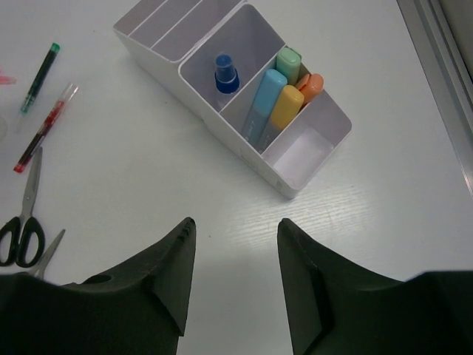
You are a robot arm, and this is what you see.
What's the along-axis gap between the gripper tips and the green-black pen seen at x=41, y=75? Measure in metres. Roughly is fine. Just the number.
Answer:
0.30
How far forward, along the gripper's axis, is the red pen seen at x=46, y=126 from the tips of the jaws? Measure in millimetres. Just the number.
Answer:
236
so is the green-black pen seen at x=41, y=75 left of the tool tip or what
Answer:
Yes.
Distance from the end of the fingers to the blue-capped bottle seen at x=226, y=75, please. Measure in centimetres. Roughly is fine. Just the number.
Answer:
16
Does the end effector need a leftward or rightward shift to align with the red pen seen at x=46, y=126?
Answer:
left
